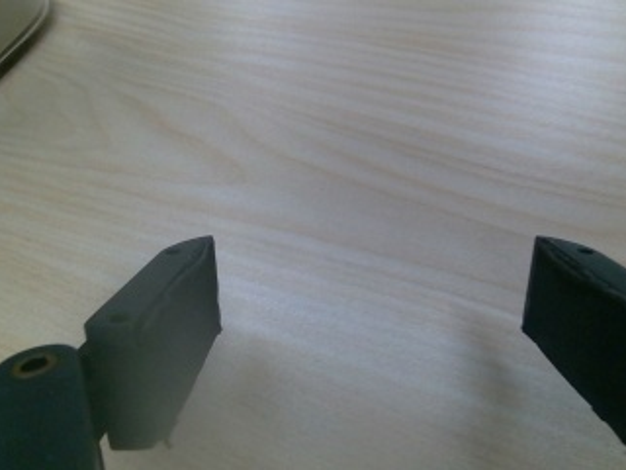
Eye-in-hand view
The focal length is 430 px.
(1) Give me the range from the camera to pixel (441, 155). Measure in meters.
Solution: Approx. 0.15 meters.
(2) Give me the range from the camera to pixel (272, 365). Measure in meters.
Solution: Approx. 0.12 meters.
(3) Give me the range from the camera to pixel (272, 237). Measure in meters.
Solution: Approx. 0.14 meters.
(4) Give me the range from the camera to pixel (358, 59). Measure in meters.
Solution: Approx. 0.17 meters.
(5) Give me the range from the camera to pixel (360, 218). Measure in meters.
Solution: Approx. 0.14 meters.
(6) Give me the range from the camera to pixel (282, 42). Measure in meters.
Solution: Approx. 0.18 meters.
